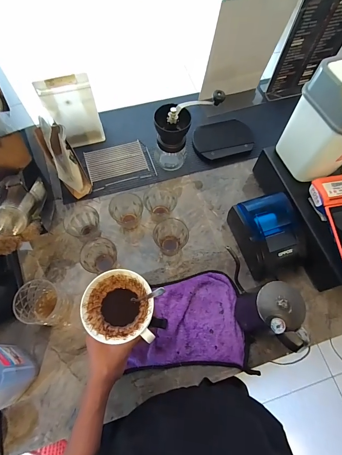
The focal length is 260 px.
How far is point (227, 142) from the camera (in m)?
0.763
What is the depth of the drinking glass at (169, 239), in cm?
63.4
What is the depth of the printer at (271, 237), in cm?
62.0
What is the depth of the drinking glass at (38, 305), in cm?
55.0
